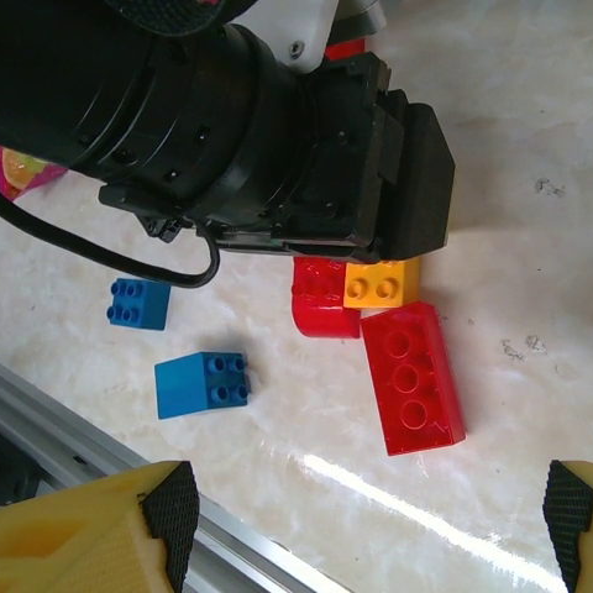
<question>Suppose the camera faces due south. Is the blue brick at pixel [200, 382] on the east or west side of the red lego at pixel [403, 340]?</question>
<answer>east</answer>
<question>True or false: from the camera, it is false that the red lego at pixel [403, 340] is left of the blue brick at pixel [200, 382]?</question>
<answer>true</answer>
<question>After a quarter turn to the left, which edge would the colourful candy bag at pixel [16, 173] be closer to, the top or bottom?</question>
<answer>bottom</answer>
